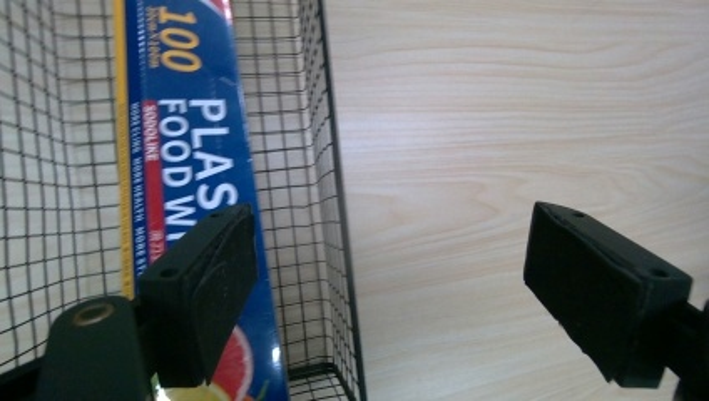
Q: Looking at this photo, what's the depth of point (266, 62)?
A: Around 0.246 metres.
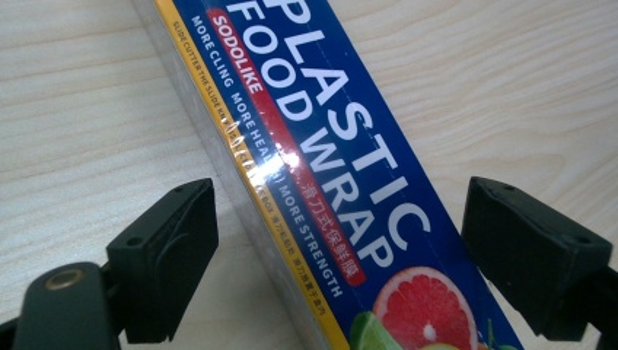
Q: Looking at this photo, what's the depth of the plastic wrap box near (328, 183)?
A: Around 0.085 metres.
